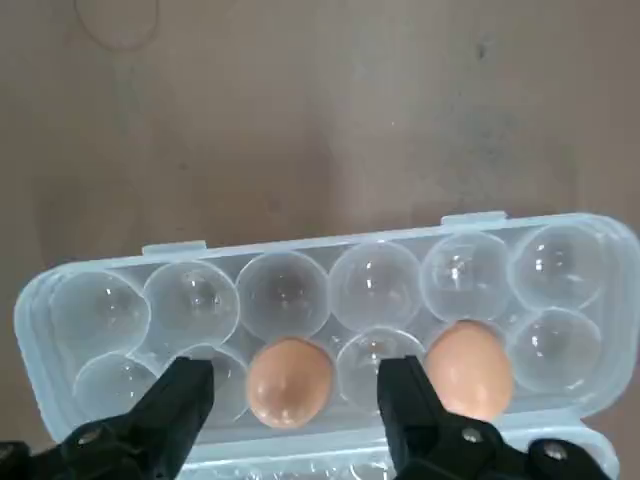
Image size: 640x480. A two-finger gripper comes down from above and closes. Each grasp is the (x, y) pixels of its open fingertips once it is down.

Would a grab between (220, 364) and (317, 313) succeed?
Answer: No

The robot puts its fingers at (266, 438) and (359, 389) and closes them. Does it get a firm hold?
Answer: No

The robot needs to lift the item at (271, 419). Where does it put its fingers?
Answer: [[227, 366], [351, 382]]

